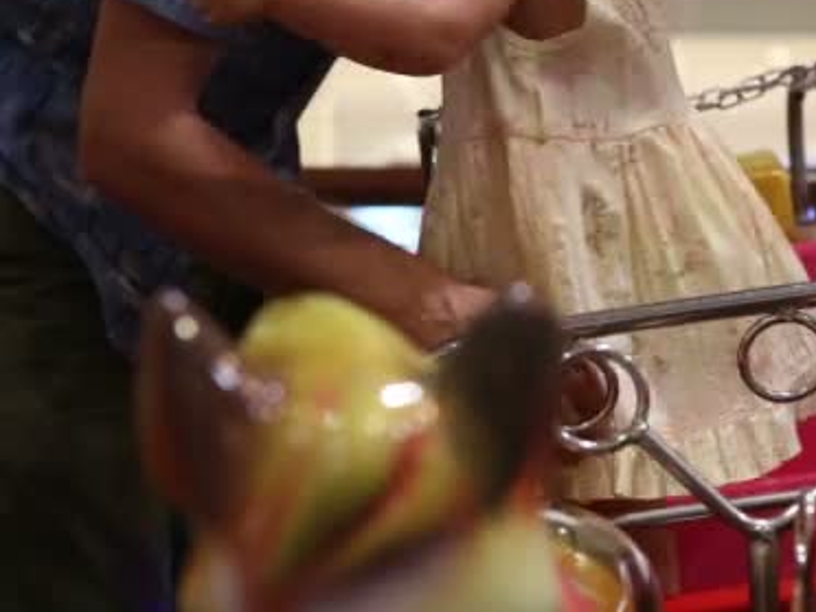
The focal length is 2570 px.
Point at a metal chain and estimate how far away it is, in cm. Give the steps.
Location: (746, 88)
Edges: (694, 106), (808, 69)
Size in the image = √((808 − 694)² + (106 − 69)²) = 120 px
Physical size ≈ 11.3 cm
Depth = focal length × physical size / size in the image = 2570 × 11.3 / 120 = 242.0 cm
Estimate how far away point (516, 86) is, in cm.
177.3
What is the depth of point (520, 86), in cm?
177.2
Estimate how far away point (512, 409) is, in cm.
117.0
